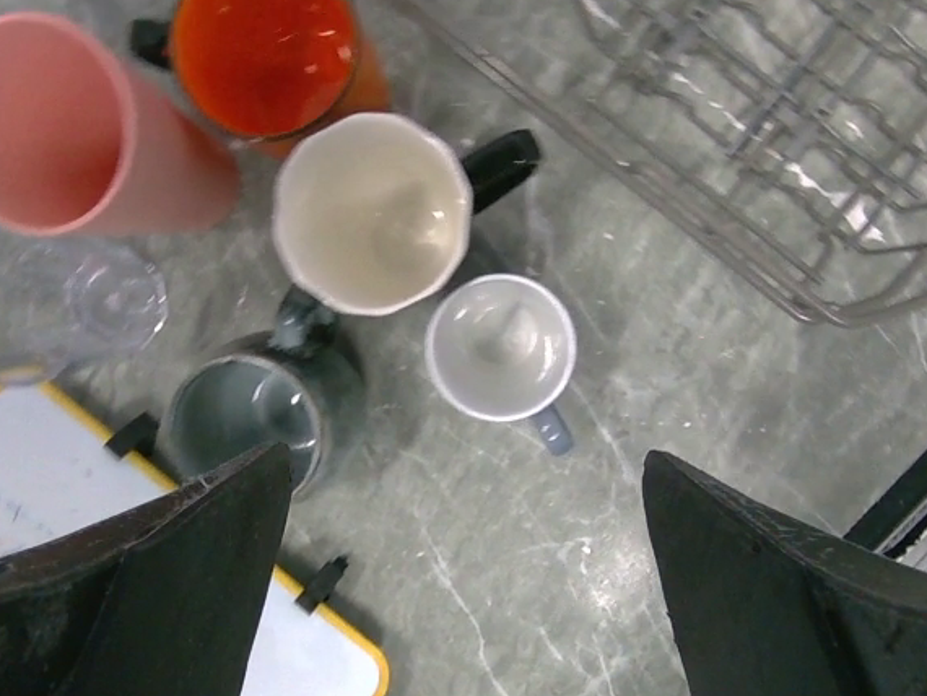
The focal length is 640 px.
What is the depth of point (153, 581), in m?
0.085
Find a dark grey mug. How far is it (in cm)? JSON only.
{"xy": [246, 420], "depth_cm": 38.3}
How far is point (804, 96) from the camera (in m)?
0.350
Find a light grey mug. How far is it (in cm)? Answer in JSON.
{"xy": [503, 347], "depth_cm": 38.0}
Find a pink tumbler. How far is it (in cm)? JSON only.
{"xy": [43, 127], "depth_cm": 29.4}
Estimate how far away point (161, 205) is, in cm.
30.3
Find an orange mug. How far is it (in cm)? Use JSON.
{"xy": [262, 46], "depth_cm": 34.5}
